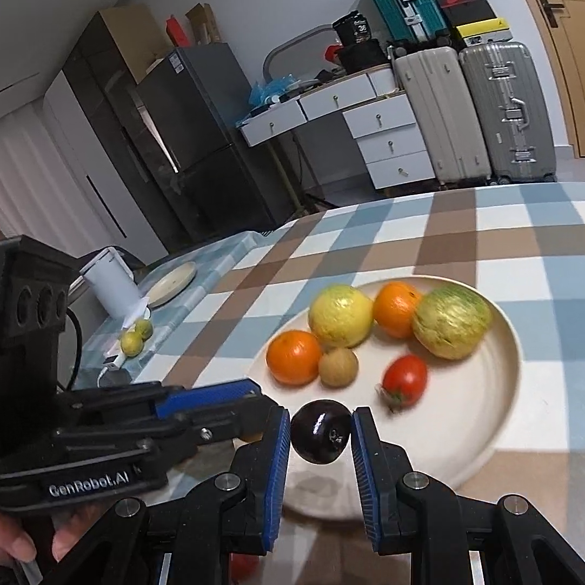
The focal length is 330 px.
(1) If you cut out the wrinkled yellow-green fruit located at (452, 318) and the tan round fruit located at (337, 367) and pasted them in a row keeping their left-to-right order, which would be leftmost, the wrinkled yellow-green fruit located at (452, 318) or the tan round fruit located at (337, 367)?
A. the wrinkled yellow-green fruit B. the tan round fruit
Solution: B
(2) As the camera sees it, on which side, left or right, is the wrinkled yellow-green fruit located at (452, 318) free to be touched without a sideways swipe also catching the tan round fruit located at (337, 367)?
A. right B. left
Solution: A
(3) Which way, left or right, should you tell someone standing behind the camera and facing the same way to turn so the red tomato located at (404, 382) is straight ahead?
A. left B. right
Solution: B
